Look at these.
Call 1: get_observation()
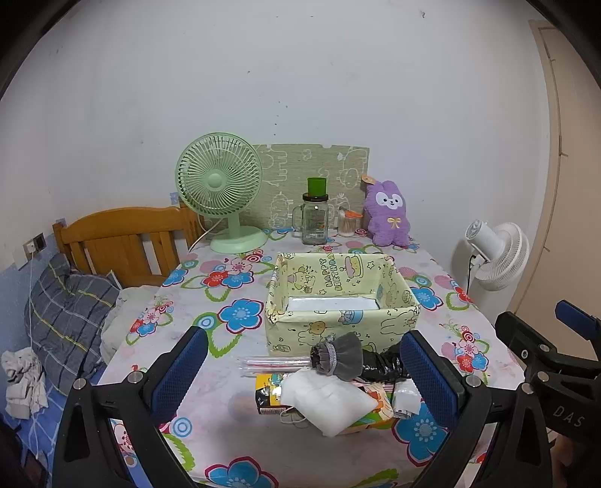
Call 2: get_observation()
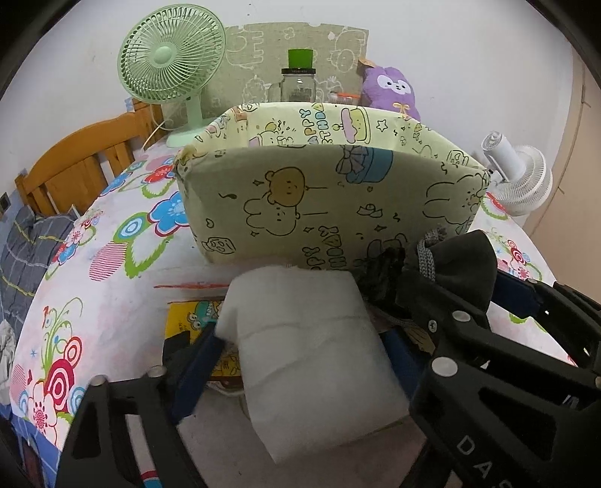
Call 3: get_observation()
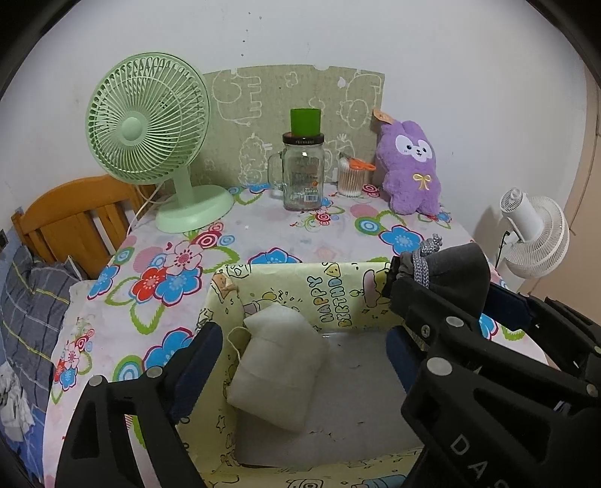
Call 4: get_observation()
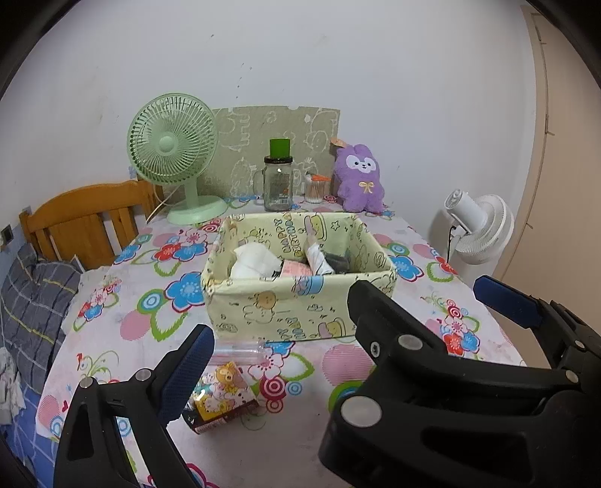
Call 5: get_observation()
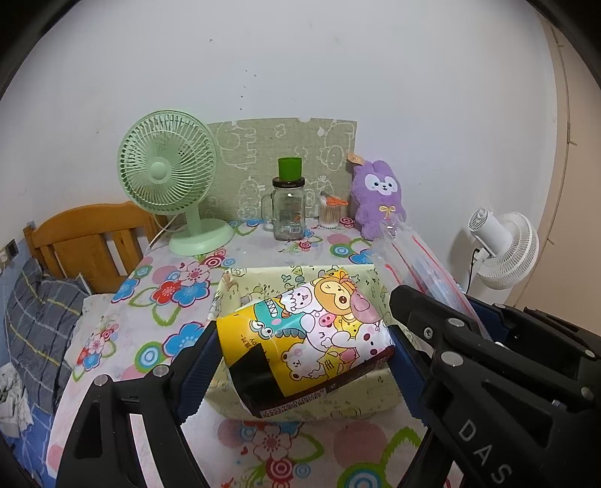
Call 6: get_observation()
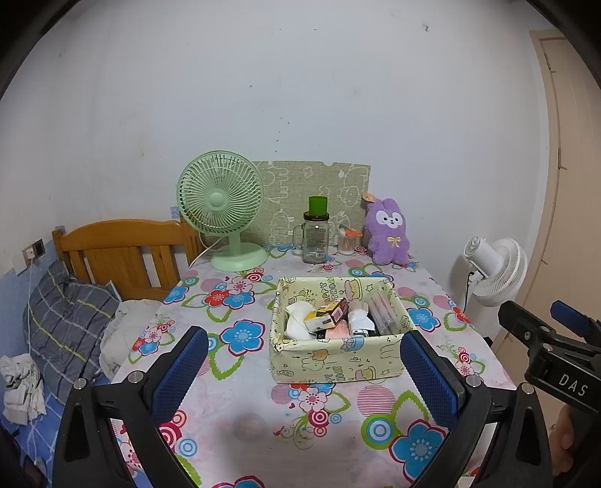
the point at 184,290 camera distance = 0.52 metres
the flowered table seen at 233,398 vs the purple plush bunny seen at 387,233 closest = The flowered table
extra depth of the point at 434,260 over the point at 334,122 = 0.22 metres
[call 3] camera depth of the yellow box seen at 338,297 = 0.19 metres
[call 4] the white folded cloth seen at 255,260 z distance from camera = 0.30 metres
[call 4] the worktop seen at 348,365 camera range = 0.24 metres
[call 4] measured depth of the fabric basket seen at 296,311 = 0.23 metres
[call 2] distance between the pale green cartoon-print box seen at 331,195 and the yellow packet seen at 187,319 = 0.11 metres
